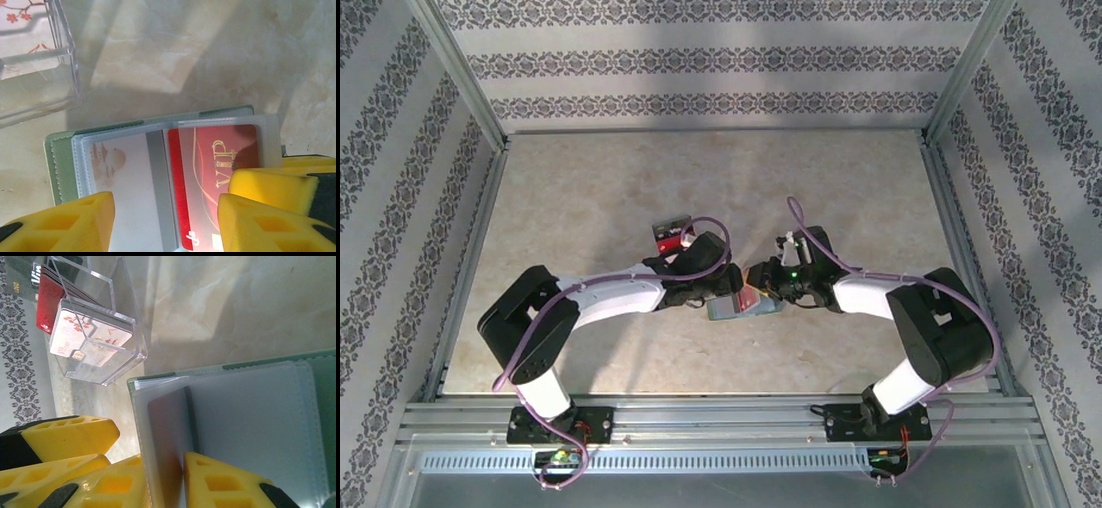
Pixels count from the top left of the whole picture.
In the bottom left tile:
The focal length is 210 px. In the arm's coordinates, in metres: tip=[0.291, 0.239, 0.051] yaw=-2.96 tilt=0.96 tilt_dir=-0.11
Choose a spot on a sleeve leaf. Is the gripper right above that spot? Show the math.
Sleeve leaf: pixel (165, 435)
Going straight down, the gripper lands at: (212, 443)
Gap right in the image ≈ 0.003 m
Gap up in the image ≈ 0.016 m
Image right, in the arm's axes = (cos(yaw), sin(yaw)) = (cos(-2.96), sin(-2.96)) = (-0.984, -0.181)
Image up, in the arm's axes = (-sin(yaw), cos(yaw)) = (0.181, -0.984)
Move = gap right × image right + gap up × image up = 0.003 × (-0.984, -0.181) + 0.016 × (0.181, -0.984) = (0.000, -0.016) m
New position = tip + move = (0.291, 0.239) + (0.000, -0.016) = (0.291, 0.223) m
Length of the move = √(0.000² + (-0.016)²) = 0.016 m
Lined up (within 0.02 m)? 0.016 < 0.02, so yes
